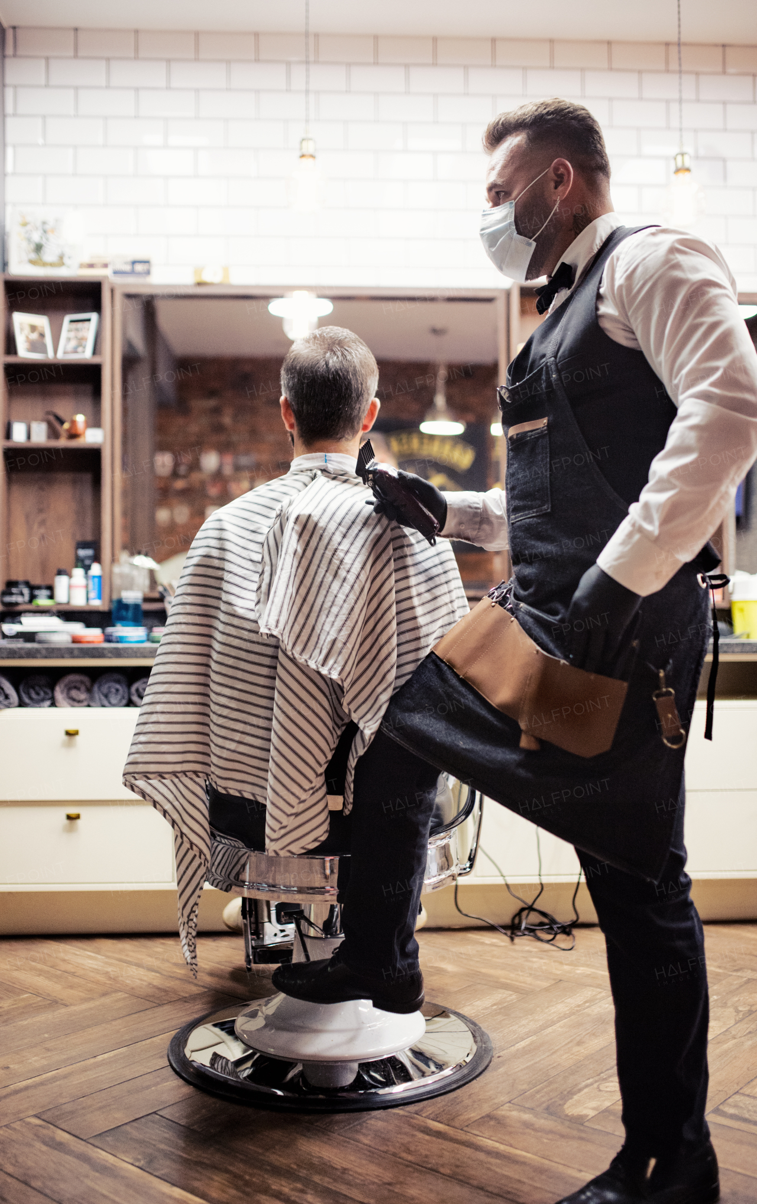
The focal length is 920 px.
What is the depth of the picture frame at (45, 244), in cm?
303.7
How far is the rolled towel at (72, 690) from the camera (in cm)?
260.0
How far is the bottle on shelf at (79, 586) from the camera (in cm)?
298.4
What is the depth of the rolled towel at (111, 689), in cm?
259.8
